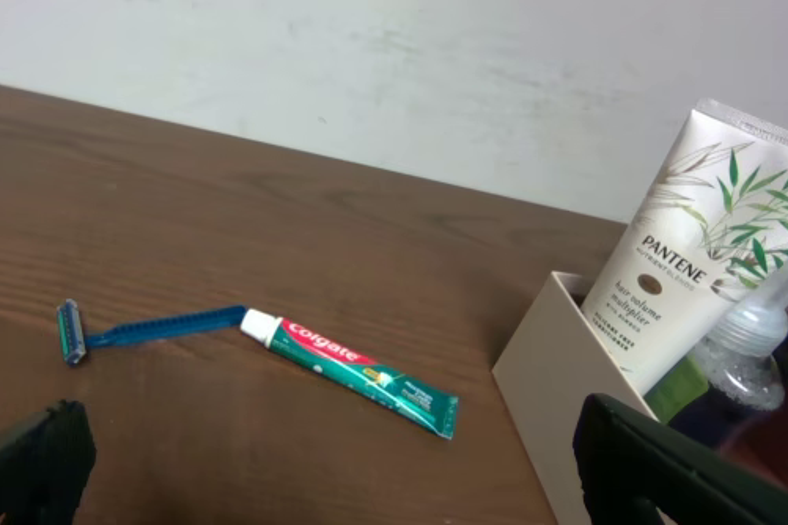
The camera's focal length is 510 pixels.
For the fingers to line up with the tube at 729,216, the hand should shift 7.5 inches to the right.
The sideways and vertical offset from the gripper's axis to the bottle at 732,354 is 8.2 inches to the right and 3.6 inches down.
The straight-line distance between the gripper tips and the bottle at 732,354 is 10.4 inches.
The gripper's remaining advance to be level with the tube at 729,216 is 5.8 inches.
